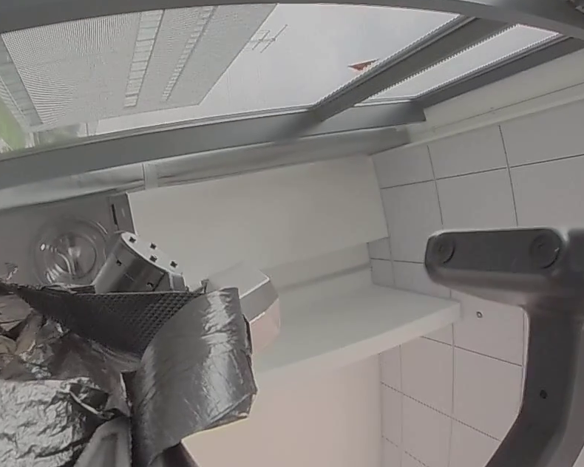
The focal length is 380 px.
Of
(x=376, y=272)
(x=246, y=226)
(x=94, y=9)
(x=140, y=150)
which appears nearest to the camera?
(x=94, y=9)

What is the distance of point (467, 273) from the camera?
0.749 feet

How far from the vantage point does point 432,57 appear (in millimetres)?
1497

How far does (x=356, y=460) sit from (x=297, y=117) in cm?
336.1

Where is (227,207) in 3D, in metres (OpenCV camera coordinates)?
(-0.423, -0.174, 2.571)

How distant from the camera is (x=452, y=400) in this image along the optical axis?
3085 millimetres

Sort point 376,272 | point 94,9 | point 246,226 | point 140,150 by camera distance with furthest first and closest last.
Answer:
point 376,272
point 246,226
point 140,150
point 94,9

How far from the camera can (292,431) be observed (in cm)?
330.7

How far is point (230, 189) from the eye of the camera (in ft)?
8.439

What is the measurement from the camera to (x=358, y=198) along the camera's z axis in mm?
3196

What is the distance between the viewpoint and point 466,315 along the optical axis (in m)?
2.865

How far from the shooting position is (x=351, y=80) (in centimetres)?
186.2

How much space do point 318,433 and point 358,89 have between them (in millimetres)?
2937

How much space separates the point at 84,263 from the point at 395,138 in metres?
2.307

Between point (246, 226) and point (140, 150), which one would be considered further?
point (246, 226)

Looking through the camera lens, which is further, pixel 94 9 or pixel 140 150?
pixel 140 150

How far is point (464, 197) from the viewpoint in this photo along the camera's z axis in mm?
2630

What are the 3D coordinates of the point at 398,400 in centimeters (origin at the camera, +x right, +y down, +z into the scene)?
(107.8, 153.8, 366.8)

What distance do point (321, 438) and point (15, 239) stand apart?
315.8 centimetres

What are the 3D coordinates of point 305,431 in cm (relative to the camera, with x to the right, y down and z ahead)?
(21.6, 176.0, 338.1)

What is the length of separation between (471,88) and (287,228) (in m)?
1.498

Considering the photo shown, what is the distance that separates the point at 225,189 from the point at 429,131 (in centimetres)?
147.8
